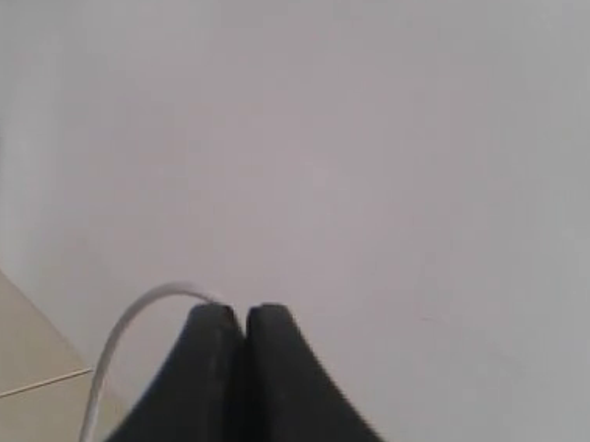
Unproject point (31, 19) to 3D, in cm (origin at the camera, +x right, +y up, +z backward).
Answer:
(-38.9, 29.7, -109.2)

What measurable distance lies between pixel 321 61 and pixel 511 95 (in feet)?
0.62

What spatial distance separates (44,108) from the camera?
1.10 metres

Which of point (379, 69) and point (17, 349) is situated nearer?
point (379, 69)

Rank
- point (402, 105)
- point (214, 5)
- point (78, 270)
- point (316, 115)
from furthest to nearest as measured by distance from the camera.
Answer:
point (78, 270) → point (214, 5) → point (316, 115) → point (402, 105)

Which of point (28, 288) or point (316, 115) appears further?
point (28, 288)

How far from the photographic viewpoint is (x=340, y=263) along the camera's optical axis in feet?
2.33

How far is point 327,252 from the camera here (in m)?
0.72

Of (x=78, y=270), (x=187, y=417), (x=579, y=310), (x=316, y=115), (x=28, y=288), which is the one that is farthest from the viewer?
(x=28, y=288)

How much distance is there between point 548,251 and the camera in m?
0.56

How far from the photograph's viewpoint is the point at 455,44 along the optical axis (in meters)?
0.58

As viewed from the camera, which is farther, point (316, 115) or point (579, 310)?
point (316, 115)

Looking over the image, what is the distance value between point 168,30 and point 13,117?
46.1 cm

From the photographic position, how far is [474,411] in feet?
2.08

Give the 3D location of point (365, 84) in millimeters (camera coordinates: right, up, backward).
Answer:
(60, 116, -653)

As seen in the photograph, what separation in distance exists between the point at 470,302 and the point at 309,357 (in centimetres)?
53.7

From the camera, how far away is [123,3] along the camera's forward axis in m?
0.91

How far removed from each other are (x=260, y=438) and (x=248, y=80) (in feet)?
2.27

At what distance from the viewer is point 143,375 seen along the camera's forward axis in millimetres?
1008

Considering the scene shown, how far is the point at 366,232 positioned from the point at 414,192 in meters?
0.07

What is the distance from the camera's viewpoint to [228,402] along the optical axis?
0.313 ft

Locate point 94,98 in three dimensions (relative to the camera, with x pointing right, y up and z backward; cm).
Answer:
(-26.7, 16.2, -99.5)

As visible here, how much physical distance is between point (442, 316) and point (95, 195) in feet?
1.85
